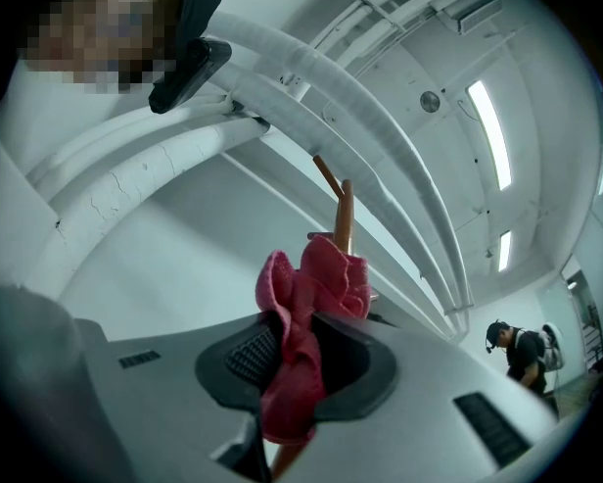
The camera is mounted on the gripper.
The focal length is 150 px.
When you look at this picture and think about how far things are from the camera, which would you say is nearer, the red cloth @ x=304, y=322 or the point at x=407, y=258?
That's the red cloth @ x=304, y=322.
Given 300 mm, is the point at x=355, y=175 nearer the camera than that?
No
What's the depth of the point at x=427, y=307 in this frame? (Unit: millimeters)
I'd say 1295 mm.
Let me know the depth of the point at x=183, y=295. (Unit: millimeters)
I'd estimate 312 mm.
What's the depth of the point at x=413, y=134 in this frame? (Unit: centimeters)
About 116.7 cm.
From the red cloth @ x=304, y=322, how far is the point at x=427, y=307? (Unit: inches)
They're about 77.4 in apart.
